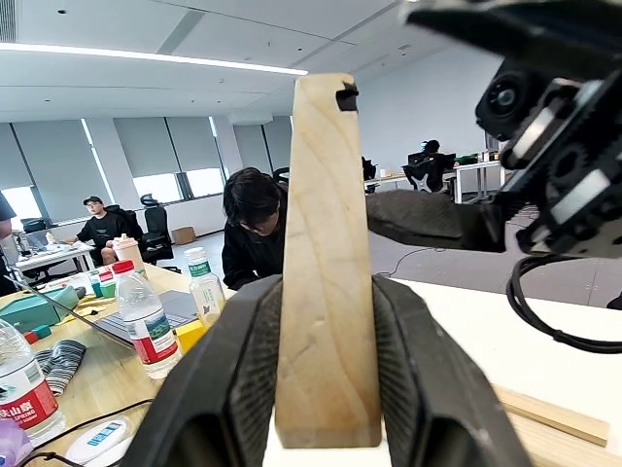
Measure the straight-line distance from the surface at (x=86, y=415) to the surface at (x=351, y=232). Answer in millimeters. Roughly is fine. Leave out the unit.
619

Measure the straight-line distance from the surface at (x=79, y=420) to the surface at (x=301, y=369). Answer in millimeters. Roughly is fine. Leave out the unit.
603

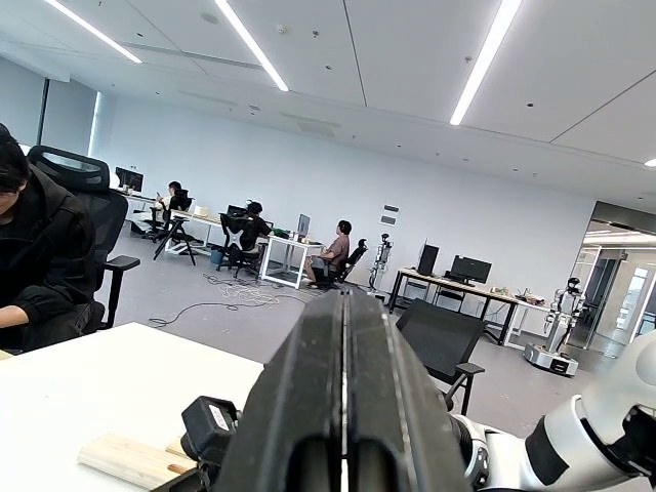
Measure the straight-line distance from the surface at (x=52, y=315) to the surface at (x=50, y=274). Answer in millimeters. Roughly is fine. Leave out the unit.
127

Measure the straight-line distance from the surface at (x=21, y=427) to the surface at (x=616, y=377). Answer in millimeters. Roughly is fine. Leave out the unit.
603

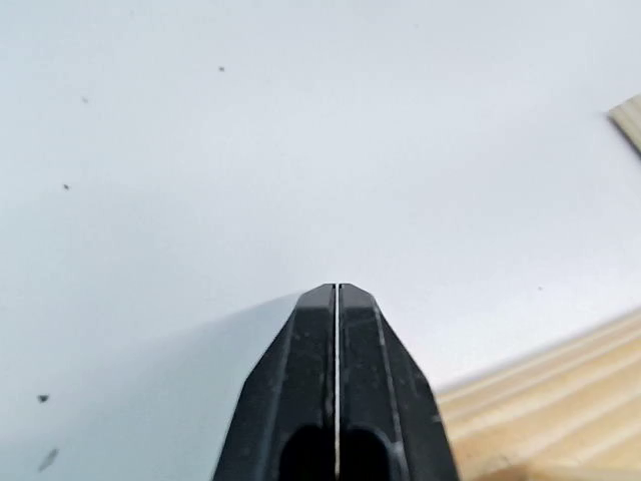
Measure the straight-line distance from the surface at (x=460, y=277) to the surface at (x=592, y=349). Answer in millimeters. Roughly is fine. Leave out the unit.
56

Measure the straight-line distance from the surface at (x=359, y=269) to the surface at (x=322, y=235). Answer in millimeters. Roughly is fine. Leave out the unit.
19

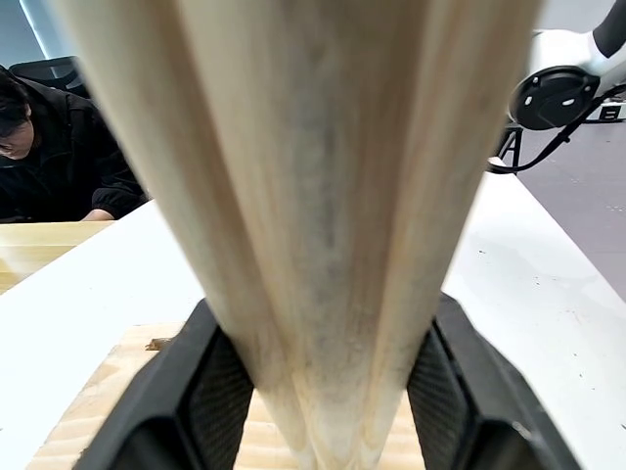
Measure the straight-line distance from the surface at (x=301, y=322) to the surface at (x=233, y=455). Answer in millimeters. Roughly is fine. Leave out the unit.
36

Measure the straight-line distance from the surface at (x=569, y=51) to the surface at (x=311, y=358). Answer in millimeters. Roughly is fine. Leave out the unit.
323

